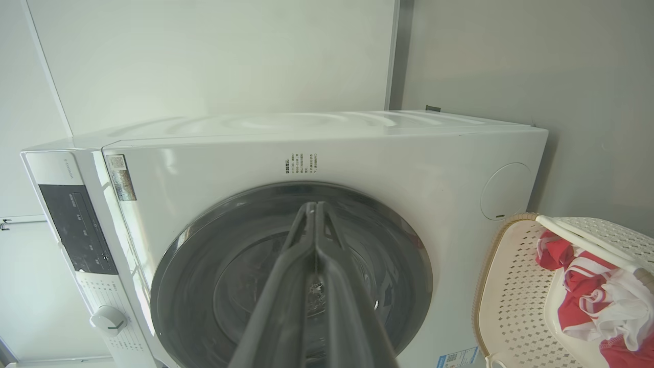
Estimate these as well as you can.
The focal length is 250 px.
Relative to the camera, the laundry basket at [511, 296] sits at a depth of 17.7 in.
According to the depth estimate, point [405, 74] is 38.5 in from the camera.
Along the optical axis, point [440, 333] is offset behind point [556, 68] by 5.8 in.
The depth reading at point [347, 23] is 33.5 in.
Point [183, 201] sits 15.0 in from the camera.
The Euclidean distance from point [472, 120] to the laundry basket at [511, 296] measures 14.6 in.
